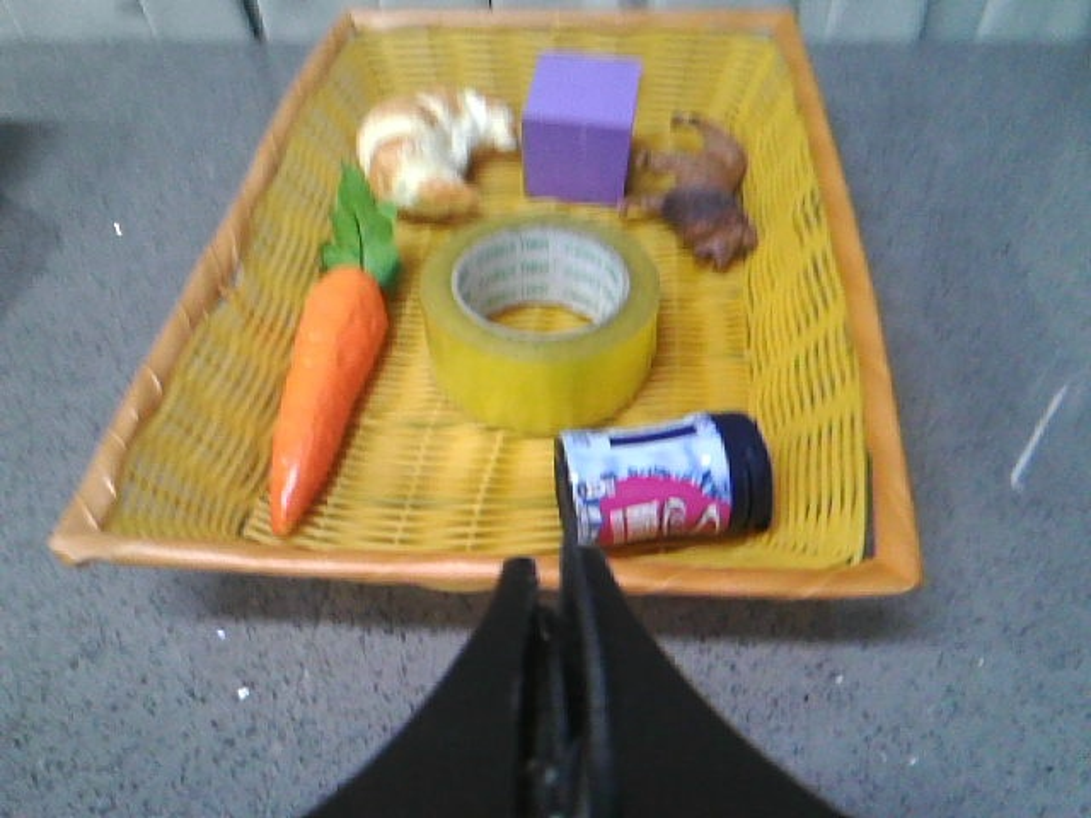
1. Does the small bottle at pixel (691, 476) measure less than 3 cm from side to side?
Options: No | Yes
No
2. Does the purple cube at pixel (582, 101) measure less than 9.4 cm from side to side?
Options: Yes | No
Yes
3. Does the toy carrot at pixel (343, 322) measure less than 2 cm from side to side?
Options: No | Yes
No
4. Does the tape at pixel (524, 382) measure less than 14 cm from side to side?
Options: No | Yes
Yes
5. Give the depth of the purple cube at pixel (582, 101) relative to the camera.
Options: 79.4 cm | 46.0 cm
46.0 cm
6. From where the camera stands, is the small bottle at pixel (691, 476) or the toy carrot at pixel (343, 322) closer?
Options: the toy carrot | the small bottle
the small bottle
